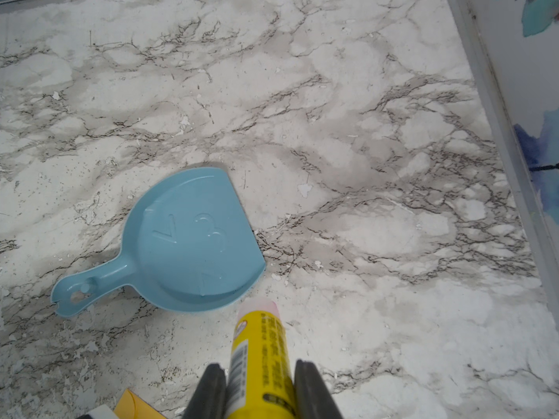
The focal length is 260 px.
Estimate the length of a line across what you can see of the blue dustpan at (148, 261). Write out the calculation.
Real size: about 20.7 cm
Edges: (53, 302), (247, 219)
Apparent size = sqrt((247 - 53)^2 + (302 - 219)^2) = 211 px
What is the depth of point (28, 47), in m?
0.365
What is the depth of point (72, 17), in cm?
37.0
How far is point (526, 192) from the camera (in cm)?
31.6
